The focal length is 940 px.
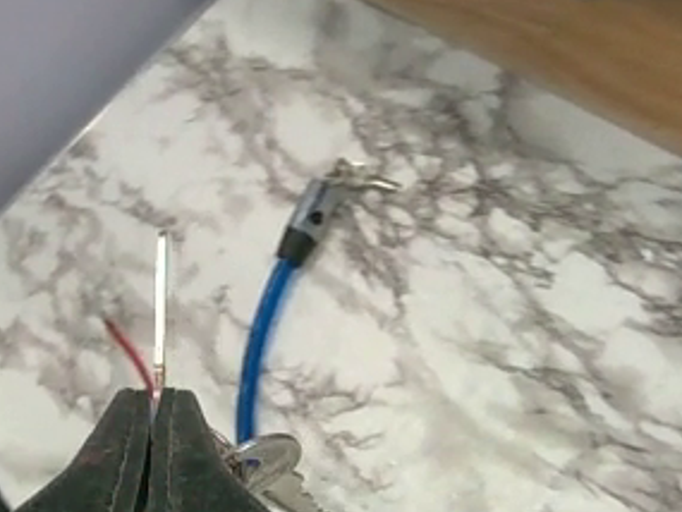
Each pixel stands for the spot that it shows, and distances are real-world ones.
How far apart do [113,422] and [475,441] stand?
0.450 metres

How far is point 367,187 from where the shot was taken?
67.5cm

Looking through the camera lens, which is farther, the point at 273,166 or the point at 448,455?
the point at 273,166

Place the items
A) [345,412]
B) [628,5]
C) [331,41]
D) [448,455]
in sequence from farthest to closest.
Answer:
[331,41] → [628,5] → [345,412] → [448,455]

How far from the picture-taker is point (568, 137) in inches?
25.12

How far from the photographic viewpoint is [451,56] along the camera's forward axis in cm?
71.2

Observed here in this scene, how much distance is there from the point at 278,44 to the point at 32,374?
33.7cm

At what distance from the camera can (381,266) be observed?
636mm

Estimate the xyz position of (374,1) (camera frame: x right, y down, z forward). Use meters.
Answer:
(0.024, -0.202, 0.764)

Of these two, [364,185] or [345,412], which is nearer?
[345,412]

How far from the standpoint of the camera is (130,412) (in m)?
0.125

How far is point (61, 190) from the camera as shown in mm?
792

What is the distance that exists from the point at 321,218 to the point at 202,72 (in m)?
0.225

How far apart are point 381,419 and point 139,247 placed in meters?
0.256

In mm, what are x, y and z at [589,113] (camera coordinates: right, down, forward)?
(158, -92, 641)

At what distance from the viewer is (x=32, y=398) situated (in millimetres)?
684

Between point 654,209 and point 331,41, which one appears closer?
point 654,209

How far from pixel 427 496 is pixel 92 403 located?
25.8cm

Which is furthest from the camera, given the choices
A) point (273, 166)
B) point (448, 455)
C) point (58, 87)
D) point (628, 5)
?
point (58, 87)

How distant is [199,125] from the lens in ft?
2.534

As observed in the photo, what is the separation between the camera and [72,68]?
84.3 cm

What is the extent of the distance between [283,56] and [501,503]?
1.352 ft

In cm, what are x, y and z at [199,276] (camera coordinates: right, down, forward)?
(-10.5, 1.5, 68.8)
